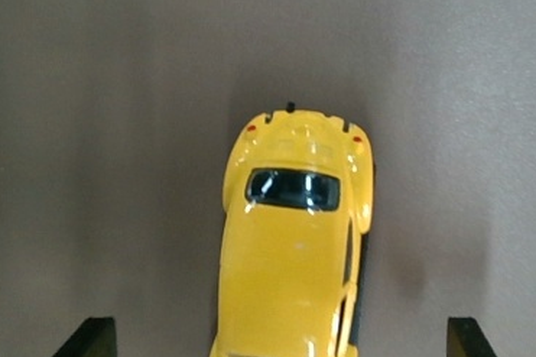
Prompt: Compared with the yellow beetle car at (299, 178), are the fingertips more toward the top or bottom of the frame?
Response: Bottom.

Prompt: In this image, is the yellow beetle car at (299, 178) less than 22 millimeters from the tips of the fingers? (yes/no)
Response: No.

